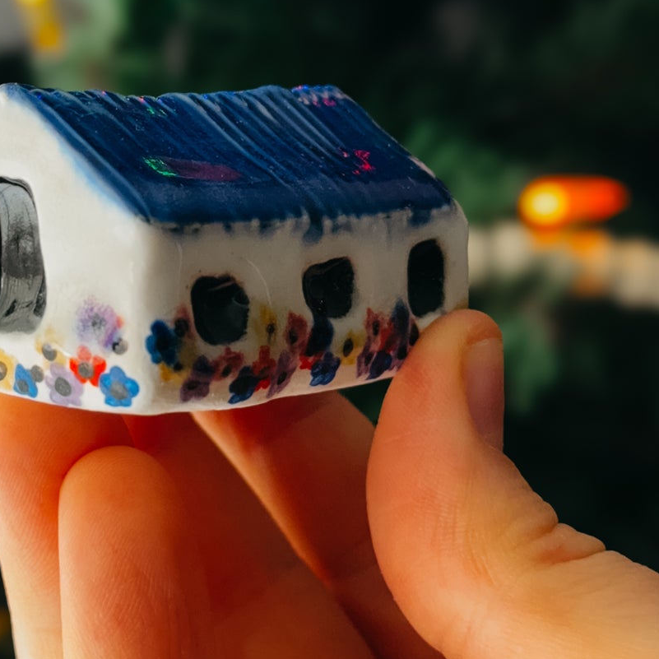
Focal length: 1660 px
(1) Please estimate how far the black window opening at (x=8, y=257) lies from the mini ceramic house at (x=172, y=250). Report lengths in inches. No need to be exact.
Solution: 1 inch
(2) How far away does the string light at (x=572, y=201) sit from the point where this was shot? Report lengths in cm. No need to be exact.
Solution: It's 26 centimetres away.
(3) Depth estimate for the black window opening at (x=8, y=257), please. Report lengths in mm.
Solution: Roughly 175 millimetres.
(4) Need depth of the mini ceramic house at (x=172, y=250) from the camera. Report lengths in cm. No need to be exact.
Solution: Maybe 16 centimetres.
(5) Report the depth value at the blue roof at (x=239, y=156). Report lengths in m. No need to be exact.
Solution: Depth: 0.17 metres.
